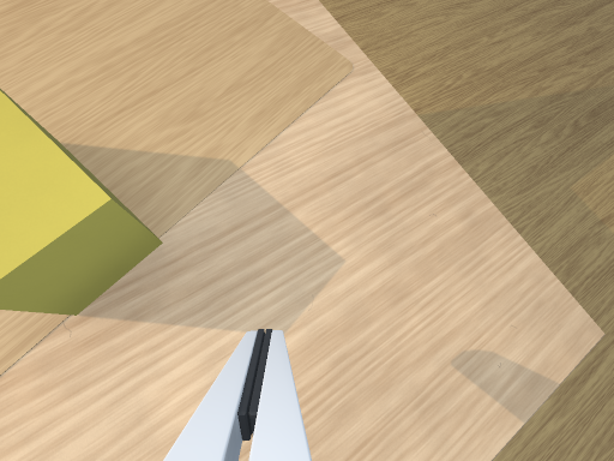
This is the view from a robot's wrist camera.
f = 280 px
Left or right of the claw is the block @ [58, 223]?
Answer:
Left.
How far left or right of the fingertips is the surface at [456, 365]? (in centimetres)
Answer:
Right: 11.1 cm.
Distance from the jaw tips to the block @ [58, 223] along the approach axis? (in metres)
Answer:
Approx. 0.021 m.
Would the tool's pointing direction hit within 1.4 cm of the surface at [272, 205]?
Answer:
No.
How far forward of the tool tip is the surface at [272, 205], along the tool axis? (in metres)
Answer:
Approx. 0.107 m.
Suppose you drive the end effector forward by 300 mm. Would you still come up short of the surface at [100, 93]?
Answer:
No.
